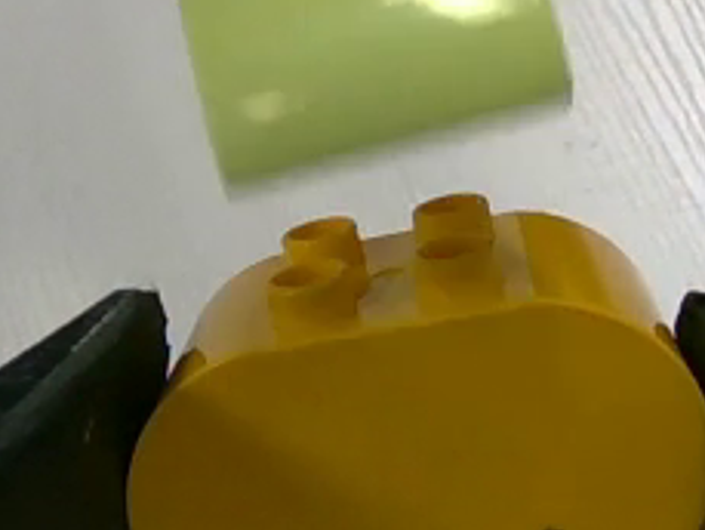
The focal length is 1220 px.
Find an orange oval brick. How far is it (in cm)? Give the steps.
Position in the image: (423, 448)
Opposite edges: (131, 472), (693, 380)
Size in the image = √((693 - 131)² + (472 - 380)²) = 569 px
Real size ≈ 5.9 cm
Distance from the camera = focal length × real size / size in the image = 1220 × 5.9 / 569 = 12.7 cm
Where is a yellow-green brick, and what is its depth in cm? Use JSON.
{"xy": [367, 26], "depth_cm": 10.6}
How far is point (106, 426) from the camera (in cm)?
12.2
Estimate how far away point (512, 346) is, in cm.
12.2
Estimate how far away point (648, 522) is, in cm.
12.8
